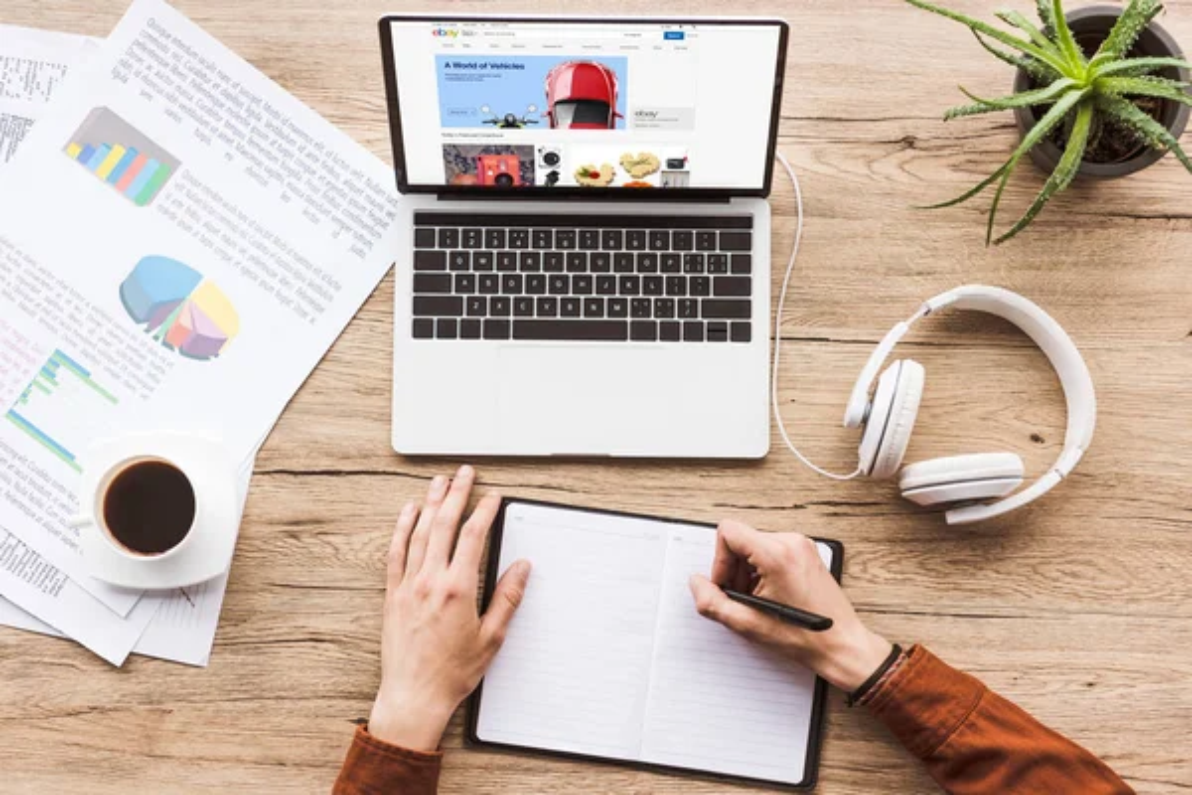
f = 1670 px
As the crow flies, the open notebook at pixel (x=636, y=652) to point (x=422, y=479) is 0.22 meters.
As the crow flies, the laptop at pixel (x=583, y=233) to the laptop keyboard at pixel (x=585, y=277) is 0.04 meters.
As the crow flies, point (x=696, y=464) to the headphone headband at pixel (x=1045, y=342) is 0.30 meters.
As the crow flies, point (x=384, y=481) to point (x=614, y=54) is 0.39 meters.
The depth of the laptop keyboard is 1.34 meters.
